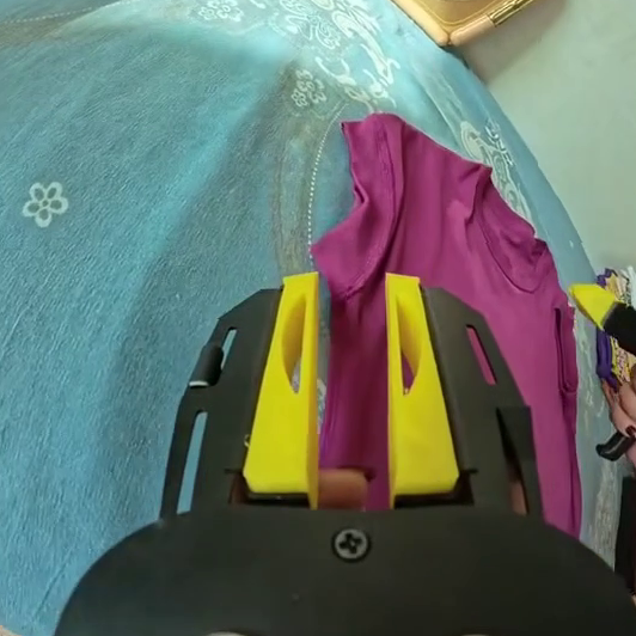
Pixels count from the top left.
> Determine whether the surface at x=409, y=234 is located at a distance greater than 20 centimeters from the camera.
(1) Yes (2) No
1
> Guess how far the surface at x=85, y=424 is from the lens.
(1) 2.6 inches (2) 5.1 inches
2
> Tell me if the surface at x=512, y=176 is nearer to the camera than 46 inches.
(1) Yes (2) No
1
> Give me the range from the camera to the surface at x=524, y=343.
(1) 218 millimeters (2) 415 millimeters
2
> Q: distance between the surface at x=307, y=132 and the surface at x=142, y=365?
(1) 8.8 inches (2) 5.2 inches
1
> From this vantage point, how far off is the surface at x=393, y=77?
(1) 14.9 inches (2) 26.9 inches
1
